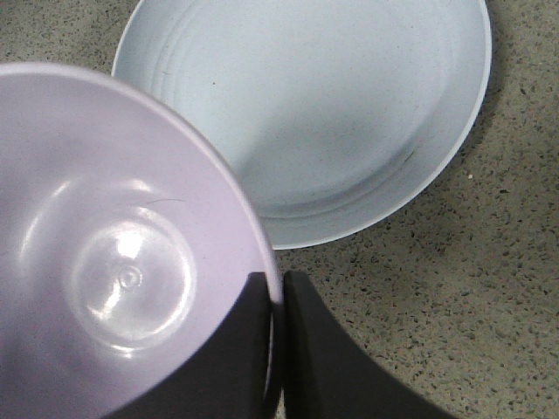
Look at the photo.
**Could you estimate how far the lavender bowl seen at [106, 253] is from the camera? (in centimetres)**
About 15.4 cm

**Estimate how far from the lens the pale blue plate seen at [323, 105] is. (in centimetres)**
About 25.5 cm

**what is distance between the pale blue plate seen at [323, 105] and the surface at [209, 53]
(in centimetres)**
About 8.9 cm

